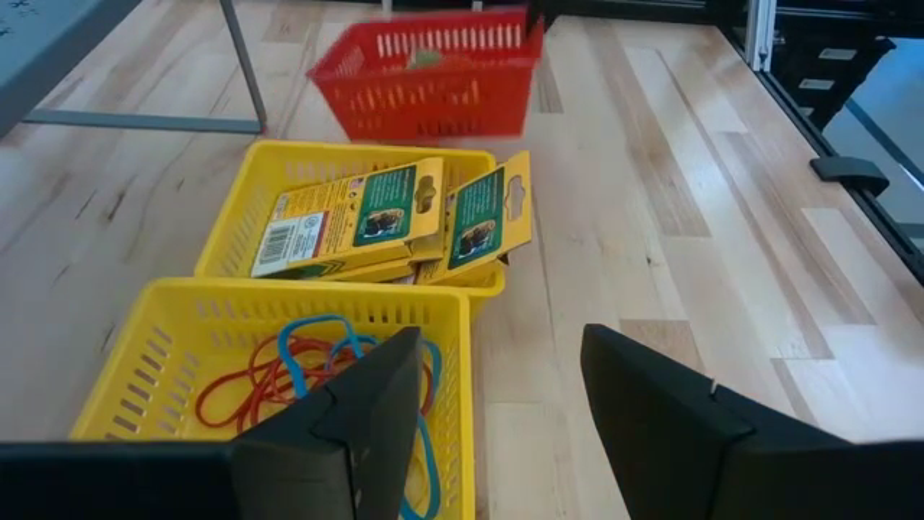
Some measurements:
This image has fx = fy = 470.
Depth-wise, along the approach, the yellow basket at pixel (199, 319) lies in front of the fingers by 0.11 metres.
To reach the yellow basket at pixel (199, 319), the hand has to go left.
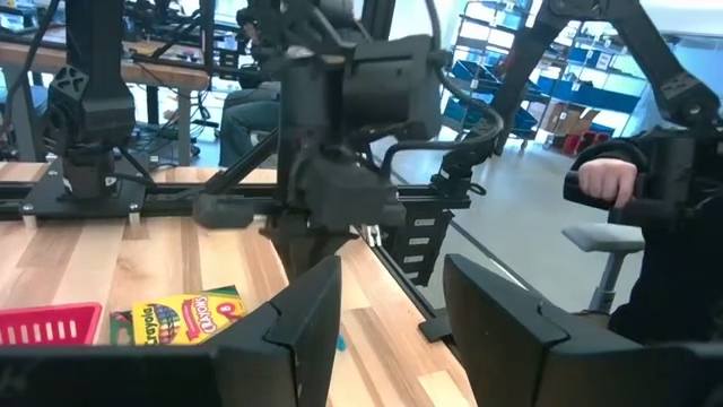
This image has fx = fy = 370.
Depth-wise, along the approach, the red basket at pixel (53, 326) lies in front of the fingers by 0.13 metres.
To reach the red basket at pixel (53, 326), the hand has to go left.
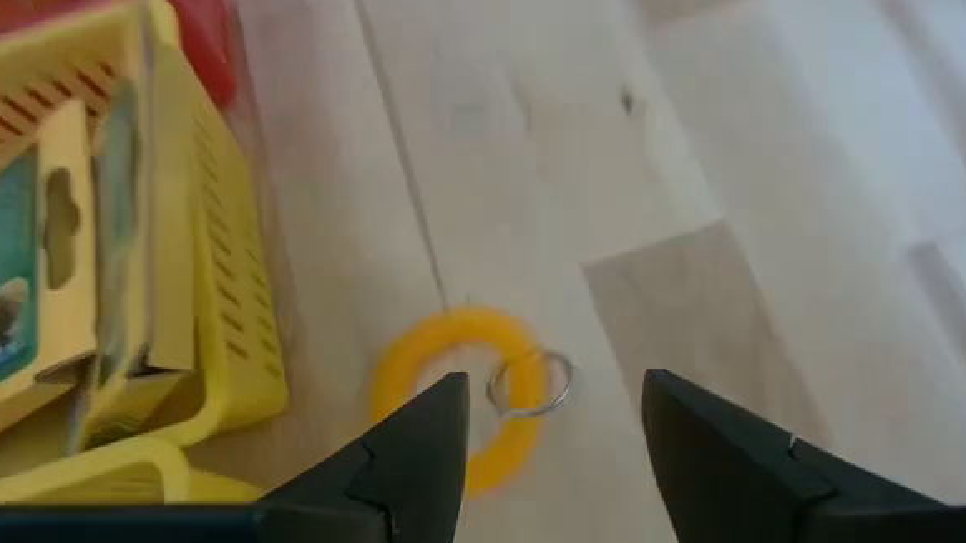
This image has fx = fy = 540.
Depth-wise, along the approach, the yellow basket at pixel (57, 62) lies in front of the fingers by 0.05 metres.
To reach the yellow basket at pixel (57, 62), the hand has to go left.
